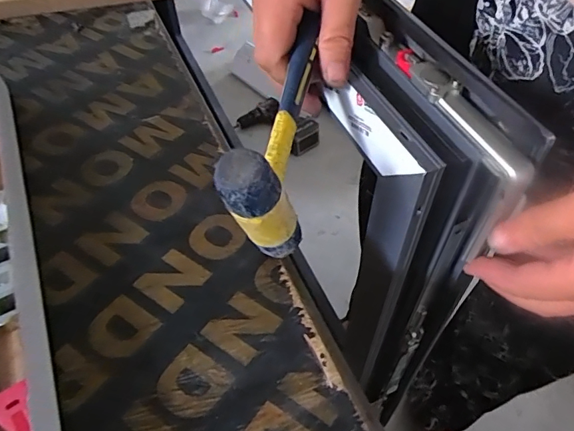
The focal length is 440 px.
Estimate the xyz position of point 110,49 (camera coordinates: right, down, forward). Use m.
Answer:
(-0.159, -0.151, 0.430)

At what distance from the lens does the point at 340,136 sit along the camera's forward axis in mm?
1615

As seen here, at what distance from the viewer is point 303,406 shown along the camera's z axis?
0.217 metres

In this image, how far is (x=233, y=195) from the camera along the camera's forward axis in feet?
0.684

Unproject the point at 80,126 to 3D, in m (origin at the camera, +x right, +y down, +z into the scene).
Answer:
(-0.156, -0.068, 0.360)

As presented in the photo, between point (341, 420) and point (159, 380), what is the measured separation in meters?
0.094

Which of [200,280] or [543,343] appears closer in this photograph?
[200,280]

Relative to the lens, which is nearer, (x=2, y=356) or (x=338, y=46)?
(x=2, y=356)

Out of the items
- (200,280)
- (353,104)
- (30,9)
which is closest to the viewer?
(200,280)

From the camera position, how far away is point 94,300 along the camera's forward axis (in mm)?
261

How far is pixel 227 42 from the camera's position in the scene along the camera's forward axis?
2150 mm

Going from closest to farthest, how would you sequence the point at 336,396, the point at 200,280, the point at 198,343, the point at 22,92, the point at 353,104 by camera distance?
the point at 336,396 < the point at 198,343 < the point at 200,280 < the point at 353,104 < the point at 22,92

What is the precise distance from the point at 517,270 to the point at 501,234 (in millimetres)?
23

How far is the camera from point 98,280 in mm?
270

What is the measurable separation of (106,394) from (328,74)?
22.1 centimetres

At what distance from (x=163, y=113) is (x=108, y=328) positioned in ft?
0.610

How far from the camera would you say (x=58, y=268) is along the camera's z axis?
0.276 meters

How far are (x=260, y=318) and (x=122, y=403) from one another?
7.8cm

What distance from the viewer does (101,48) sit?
0.431m

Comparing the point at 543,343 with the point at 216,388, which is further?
the point at 543,343

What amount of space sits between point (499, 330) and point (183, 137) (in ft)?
1.558

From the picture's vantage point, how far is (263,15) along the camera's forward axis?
10.93 inches

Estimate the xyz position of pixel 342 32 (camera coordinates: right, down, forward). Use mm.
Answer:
(36, -115, 281)
